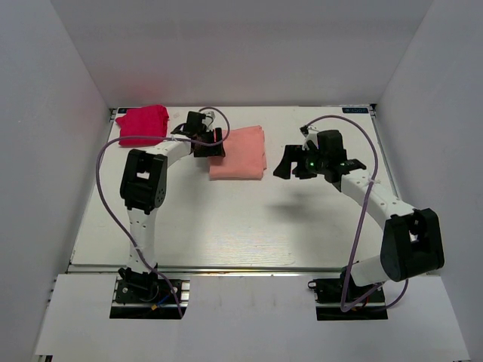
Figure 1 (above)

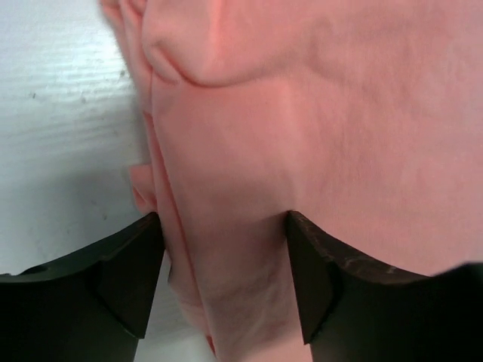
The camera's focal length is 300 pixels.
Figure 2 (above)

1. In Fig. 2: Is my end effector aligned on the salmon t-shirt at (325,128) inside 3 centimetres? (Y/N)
N
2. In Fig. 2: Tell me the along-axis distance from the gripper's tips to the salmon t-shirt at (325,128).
2.9 centimetres
